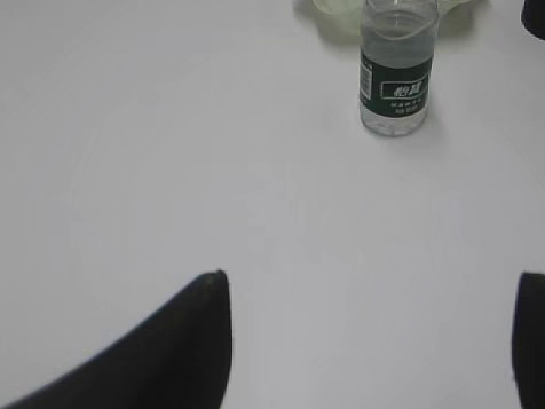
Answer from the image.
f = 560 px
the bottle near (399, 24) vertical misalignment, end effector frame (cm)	up 2.3
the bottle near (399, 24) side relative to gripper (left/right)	right
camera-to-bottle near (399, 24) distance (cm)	40.3
